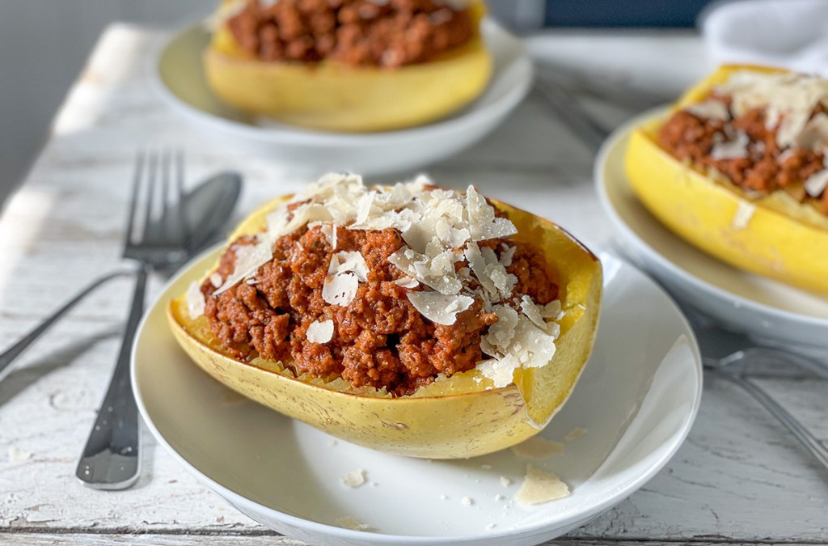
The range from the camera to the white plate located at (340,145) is 0.742 m.
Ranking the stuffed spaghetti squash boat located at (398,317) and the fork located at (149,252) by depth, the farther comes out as the fork.
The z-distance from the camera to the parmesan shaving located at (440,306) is 0.501 m.
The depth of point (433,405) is 0.487 m.
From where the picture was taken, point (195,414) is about 0.539 m away.
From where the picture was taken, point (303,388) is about 0.503 m away.
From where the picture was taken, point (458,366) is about 0.500 m away.
